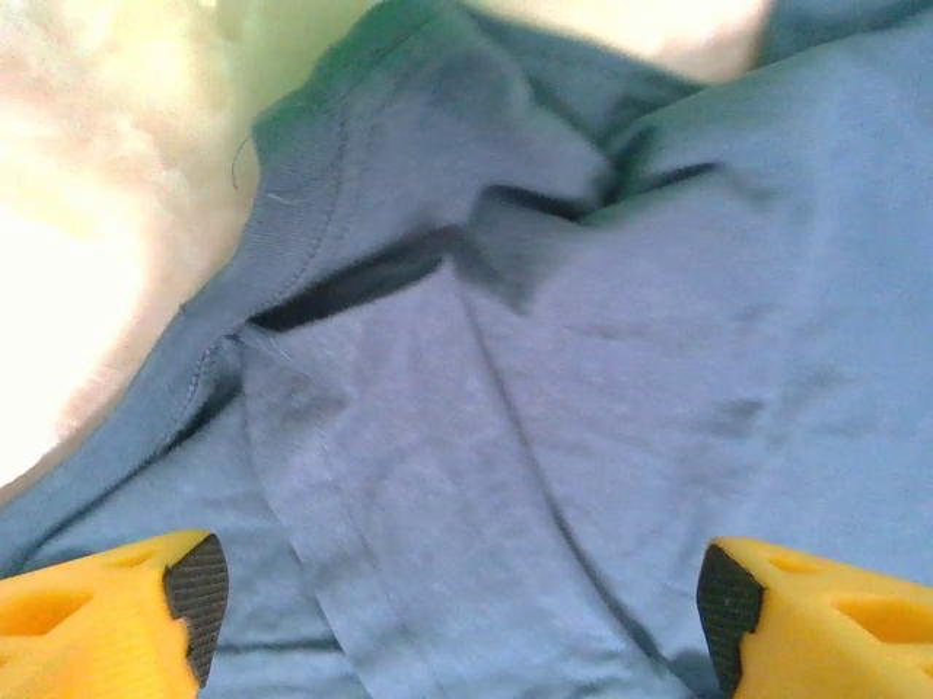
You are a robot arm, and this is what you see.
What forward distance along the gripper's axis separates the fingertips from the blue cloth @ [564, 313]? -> 0.105 meters
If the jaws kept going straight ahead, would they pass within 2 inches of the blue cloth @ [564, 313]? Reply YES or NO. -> YES
